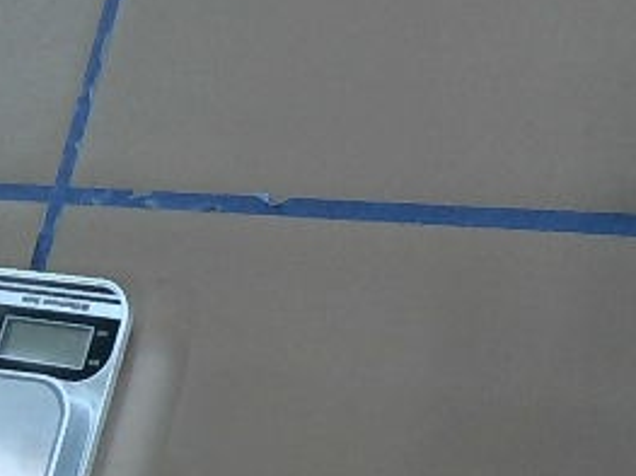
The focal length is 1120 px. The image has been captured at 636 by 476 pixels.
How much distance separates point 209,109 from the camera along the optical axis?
58.7cm

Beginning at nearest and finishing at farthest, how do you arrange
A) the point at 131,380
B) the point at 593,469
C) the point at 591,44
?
1. the point at 593,469
2. the point at 591,44
3. the point at 131,380

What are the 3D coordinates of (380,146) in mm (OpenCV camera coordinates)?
(30, -43, 533)

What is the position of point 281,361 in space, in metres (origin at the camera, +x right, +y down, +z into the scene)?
(-0.017, 0.056, 0.511)

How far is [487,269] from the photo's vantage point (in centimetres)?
48.4

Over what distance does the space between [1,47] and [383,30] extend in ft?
0.793

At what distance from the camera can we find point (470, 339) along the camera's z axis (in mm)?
475

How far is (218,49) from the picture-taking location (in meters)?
0.599

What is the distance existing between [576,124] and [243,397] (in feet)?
0.635

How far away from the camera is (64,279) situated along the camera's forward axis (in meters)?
0.558

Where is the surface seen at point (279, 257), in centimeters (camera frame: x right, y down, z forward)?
(-1.8, 0.9, 53.4)

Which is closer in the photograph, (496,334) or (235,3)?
(496,334)

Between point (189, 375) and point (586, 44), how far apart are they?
0.237 metres

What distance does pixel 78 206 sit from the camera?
0.601 m

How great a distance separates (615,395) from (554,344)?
1.35 inches

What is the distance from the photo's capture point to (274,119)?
0.566 metres

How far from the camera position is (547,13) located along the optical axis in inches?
20.50

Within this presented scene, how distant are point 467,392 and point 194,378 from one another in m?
0.136

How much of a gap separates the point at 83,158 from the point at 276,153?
0.384 ft

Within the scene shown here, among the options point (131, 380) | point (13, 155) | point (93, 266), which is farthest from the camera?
point (13, 155)

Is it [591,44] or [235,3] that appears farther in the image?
[235,3]

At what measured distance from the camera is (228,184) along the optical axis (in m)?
0.563

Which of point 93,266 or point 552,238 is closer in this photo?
point 552,238
